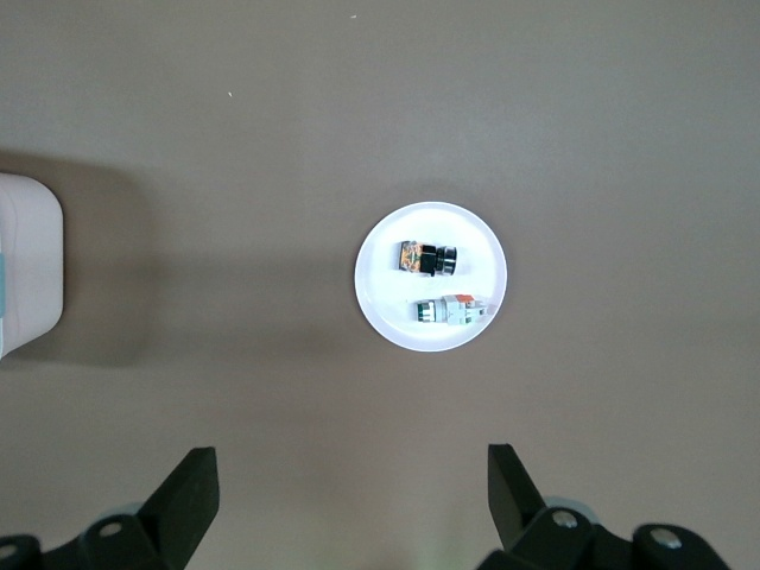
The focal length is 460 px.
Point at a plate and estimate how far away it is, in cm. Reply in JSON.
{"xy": [388, 291], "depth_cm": 56.9}
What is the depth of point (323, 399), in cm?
60.2
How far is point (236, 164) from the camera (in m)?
0.546
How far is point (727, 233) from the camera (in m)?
0.562
